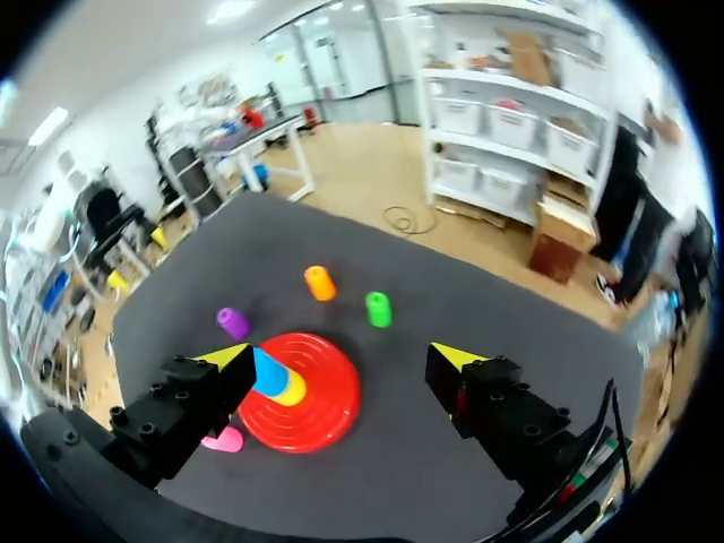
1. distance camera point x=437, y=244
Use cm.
140.8 centimetres
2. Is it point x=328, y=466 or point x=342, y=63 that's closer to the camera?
point x=328, y=466
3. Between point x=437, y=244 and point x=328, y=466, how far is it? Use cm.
137.3 centimetres
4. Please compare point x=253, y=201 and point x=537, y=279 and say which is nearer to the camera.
point x=253, y=201
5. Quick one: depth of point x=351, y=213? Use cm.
179.5 centimetres
